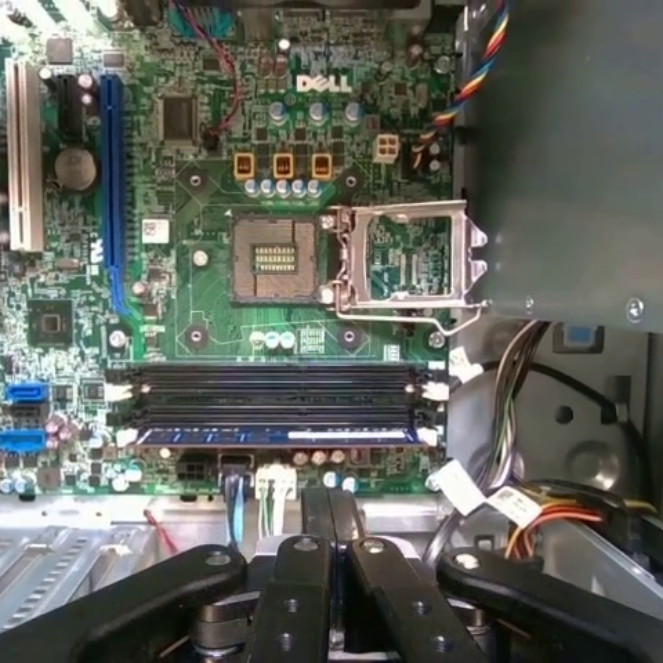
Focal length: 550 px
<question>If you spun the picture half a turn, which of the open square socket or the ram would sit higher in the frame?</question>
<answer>the ram</answer>
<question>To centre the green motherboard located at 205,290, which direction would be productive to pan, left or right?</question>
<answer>left</answer>
